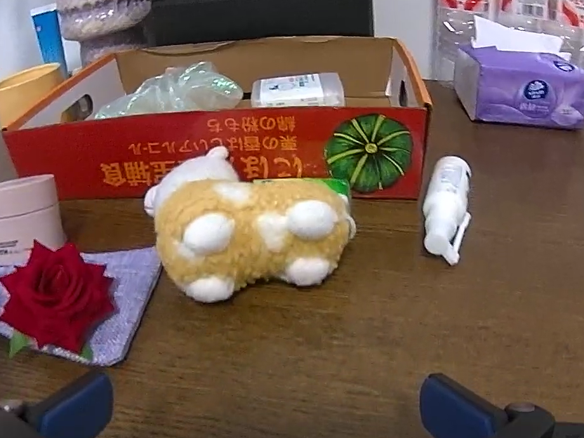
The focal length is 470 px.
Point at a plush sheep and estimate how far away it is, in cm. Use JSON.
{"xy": [249, 232], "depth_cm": 23.5}
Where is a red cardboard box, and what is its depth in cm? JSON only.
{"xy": [259, 147], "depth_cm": 31.8}
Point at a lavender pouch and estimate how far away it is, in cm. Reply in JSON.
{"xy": [122, 289], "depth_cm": 26.4}
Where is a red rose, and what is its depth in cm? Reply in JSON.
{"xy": [55, 296], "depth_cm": 21.8}
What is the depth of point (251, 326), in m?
0.244
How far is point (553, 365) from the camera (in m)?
0.203
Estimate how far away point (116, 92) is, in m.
0.520
